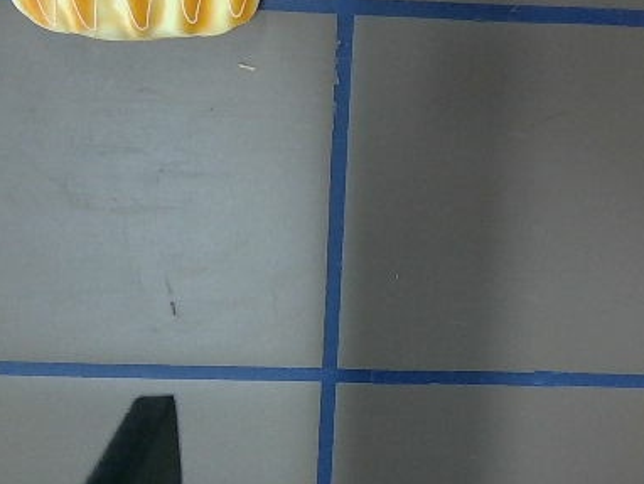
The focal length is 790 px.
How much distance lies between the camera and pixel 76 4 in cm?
43.4

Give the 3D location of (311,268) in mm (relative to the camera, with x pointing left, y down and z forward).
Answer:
(7, 17, 503)

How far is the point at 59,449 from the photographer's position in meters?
0.540

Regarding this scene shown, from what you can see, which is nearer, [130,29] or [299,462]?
[130,29]

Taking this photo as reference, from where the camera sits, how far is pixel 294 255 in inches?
19.69

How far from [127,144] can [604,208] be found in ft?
0.978

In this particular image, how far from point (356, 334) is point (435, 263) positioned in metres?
0.070

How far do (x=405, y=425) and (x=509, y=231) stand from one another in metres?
0.150

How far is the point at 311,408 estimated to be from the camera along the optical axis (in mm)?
531

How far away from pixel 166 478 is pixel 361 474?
16.85 inches

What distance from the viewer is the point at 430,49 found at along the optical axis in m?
0.463

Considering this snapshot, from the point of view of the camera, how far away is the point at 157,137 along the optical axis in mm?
479

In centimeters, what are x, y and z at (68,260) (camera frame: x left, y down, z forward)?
(15.8, 1.1, 50.2)

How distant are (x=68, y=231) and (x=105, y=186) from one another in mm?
38

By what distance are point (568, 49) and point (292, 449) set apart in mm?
315

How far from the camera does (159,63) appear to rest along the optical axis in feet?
1.531

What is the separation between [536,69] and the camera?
0.466m

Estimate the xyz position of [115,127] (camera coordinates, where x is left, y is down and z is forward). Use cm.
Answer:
(12.4, -6.9, 47.8)

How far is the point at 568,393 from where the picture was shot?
1.727ft
